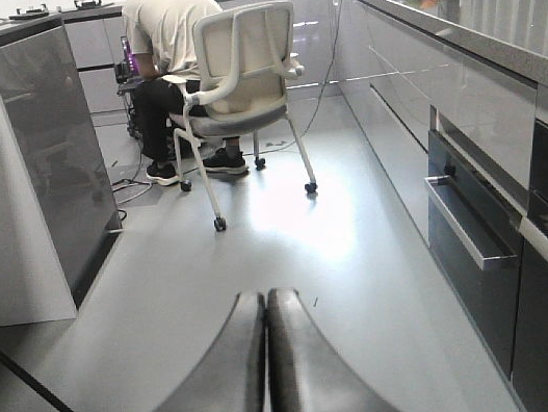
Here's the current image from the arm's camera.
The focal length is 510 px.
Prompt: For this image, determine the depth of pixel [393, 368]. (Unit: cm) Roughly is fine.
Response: Around 138 cm

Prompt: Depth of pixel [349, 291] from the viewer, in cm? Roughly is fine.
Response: Around 164 cm

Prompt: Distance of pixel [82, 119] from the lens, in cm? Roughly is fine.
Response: Around 203 cm

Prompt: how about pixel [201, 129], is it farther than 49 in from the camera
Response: Yes

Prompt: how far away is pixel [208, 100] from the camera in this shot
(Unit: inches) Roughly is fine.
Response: Around 80 in

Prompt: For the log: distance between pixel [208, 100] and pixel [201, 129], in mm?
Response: Around 199 mm

